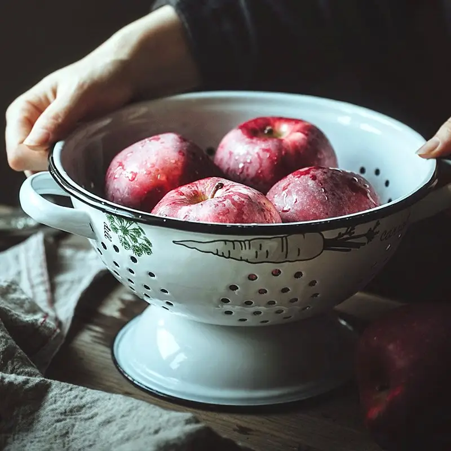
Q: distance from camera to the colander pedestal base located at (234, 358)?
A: 25.8 inches
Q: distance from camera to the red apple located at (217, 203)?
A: 23.8 inches
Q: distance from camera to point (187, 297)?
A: 23.8 inches
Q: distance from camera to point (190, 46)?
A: 30.5 inches
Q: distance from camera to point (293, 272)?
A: 23.1 inches
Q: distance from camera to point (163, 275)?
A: 23.4 inches
